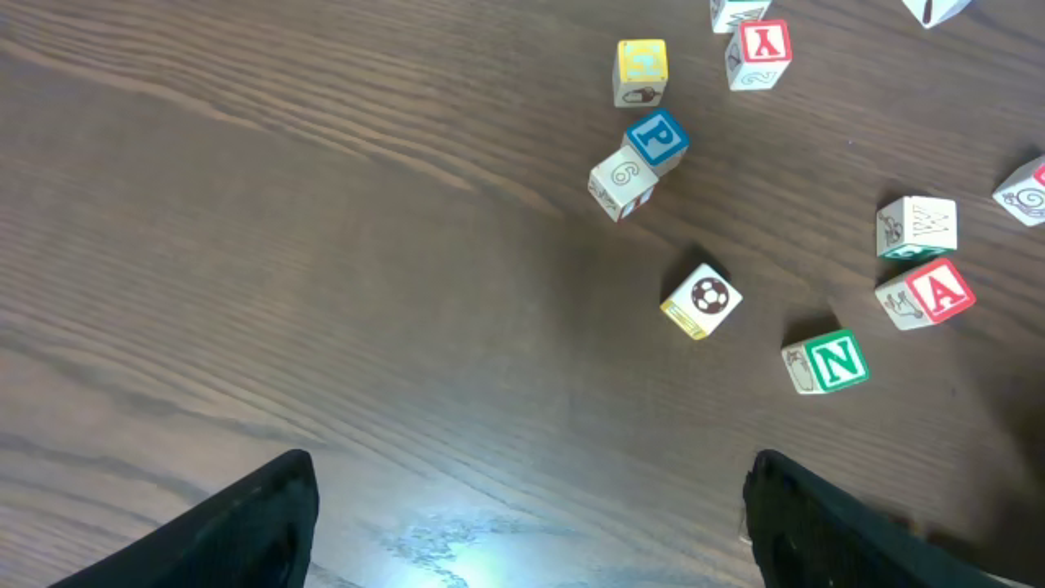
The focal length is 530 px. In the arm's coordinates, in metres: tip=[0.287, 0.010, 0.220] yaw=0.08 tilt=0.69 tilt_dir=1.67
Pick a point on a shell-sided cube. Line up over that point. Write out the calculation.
Shell-sided cube: at (706, 299)
Where the gripper would land: (529, 438)
Gap right in the picture ~ 0.101 m
Gap up in the picture ~ 0.078 m
Picture right, in the arm's axes = (cos(yaw), sin(yaw)) = (cos(0.08), sin(0.08)) = (0.997, 0.080)
Picture up, in the arm's axes = (-sin(yaw), cos(yaw)) = (-0.080, 0.997)
Move = gap right * picture right + gap up * picture up = 0.101 * (0.997, 0.080) + 0.078 * (-0.080, 0.997) = (0.094, 0.086) m
New position = tip + move = (0.287, 0.010) + (0.094, 0.086) = (0.381, 0.096) m
Length of the move = sqrt(0.094**2 + 0.086**2) = 0.127 m
Already lined up (within 0.02 m)? 0.127 >= 0.02, so no
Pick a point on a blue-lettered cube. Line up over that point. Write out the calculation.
Blue-lettered cube: at (658, 138)
Where the gripper would land: (529, 438)
Gap right in the picture ~ 0.079 m
Gap up in the picture ~ 0.179 m
Picture right, in the arm's axes = (cos(yaw), sin(yaw)) = (cos(0.08), sin(0.08)) = (0.997, 0.080)
Picture up, in the arm's axes = (-sin(yaw), cos(yaw)) = (-0.080, 0.997)
Move = gap right * picture right + gap up * picture up = 0.079 * (0.997, 0.080) + 0.179 * (-0.080, 0.997) = (0.064, 0.185) m
New position = tip + move = (0.287, 0.010) + (0.064, 0.185) = (0.351, 0.195) m
Length of the move = sqrt(0.064**2 + 0.185**2) = 0.196 m
Already lined up (within 0.02 m)? 0.196 >= 0.02, so no
